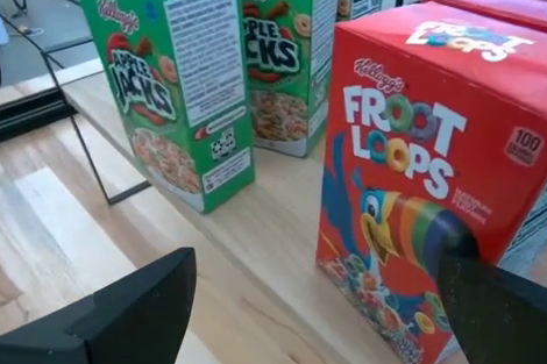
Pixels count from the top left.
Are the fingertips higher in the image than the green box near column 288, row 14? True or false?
false

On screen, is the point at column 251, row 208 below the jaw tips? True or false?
false

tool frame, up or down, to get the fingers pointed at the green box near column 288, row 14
up

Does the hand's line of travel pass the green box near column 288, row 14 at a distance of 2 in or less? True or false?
false

